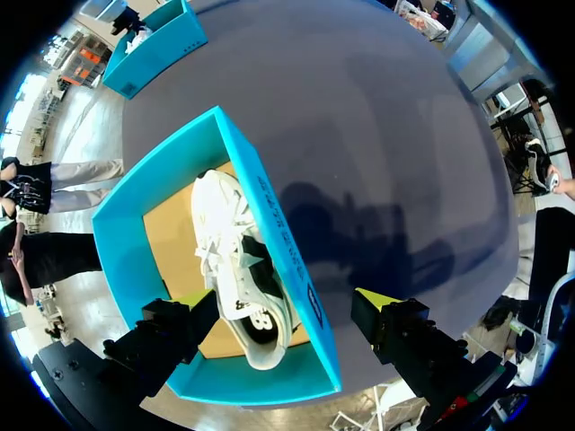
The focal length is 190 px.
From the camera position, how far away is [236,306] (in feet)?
0.665

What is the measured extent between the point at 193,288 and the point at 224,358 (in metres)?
0.172

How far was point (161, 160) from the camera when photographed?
0.198 m

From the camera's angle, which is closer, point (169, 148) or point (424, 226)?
point (169, 148)

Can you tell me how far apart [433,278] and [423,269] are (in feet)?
0.125

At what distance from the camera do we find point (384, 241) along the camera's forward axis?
28.8cm

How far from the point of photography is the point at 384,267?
0.288 metres

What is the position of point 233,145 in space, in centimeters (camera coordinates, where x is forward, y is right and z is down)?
(16.9, -5.1, -7.1)

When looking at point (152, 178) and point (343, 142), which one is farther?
point (343, 142)

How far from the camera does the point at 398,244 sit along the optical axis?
11.21 inches

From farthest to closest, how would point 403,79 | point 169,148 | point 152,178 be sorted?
1. point 403,79
2. point 152,178
3. point 169,148

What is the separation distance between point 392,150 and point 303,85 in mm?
205

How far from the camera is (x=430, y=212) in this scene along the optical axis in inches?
10.87

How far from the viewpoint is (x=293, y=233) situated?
302 millimetres

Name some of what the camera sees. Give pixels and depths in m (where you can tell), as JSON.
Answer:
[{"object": "box wall", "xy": [270, 216]}, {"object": "white shoe", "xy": [238, 270], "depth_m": 0.213}]

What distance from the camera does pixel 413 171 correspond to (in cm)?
27.9

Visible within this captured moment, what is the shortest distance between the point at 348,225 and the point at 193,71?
1.657 feet

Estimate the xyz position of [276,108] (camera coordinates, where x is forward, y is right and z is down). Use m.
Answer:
(0.303, -0.018, -0.203)
